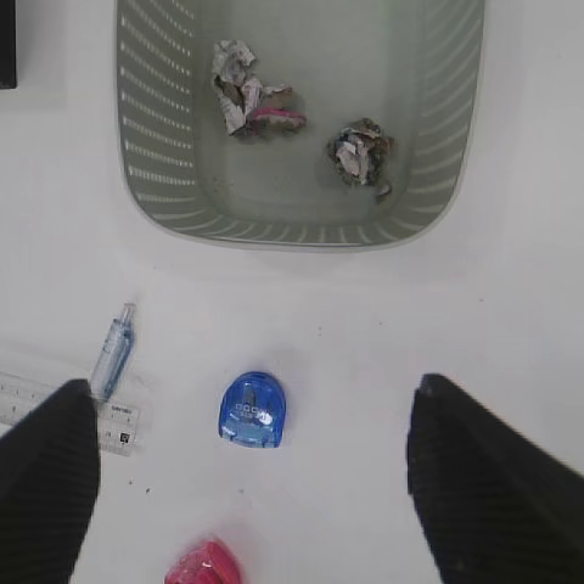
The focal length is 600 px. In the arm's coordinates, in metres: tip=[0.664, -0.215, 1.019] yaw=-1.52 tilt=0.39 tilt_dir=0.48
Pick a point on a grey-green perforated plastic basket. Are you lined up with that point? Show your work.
Grey-green perforated plastic basket: at (392, 61)
Where the gripper would land: (309, 283)
Offset right in the image ≈ 0.045 m
Offset up in the image ≈ 0.125 m
Image right, in the arm's axes = (cos(yaw), sin(yaw)) = (cos(-1.52), sin(-1.52)) = (0.051, -0.999)
Image up, in the arm's axes = (-sin(yaw), cos(yaw)) = (0.999, 0.051)
Move = offset right × image right + offset up × image up = 0.045 × (0.051, -0.999) + 0.125 × (0.999, 0.051) = (0.127, -0.039) m
New position = tip + move = (0.664, -0.215) + (0.127, -0.039) = (0.791, -0.254) m
Distance to move = √(0.127² + (-0.039)²) = 0.133 m
Lined up (within 0.02 m)? 0.133 ≥ 0.02, so no
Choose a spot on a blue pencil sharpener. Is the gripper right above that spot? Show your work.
Blue pencil sharpener: at (251, 420)
Where the gripper would land: (309, 283)
Offset right in the image ≈ -0.032 m
Offset up in the image ≈ -0.074 m
Image right, in the arm's axes = (cos(yaw), sin(yaw)) = (cos(-1.52), sin(-1.52)) = (0.051, -0.999)
Image up, in the arm's axes = (-sin(yaw), cos(yaw)) = (0.999, 0.051)
Move = offset right × image right + offset up × image up = -0.032 × (0.051, -0.999) + (-0.074) × (0.999, 0.051) = (-0.076, 0.028) m
New position = tip + move = (0.664, -0.215) + (-0.076, 0.028) = (0.588, -0.187) m
Distance to move = √((-0.076)² + 0.028²) = 0.081 m
Lined up (within 0.02 m)? 0.081 ≥ 0.02, so no
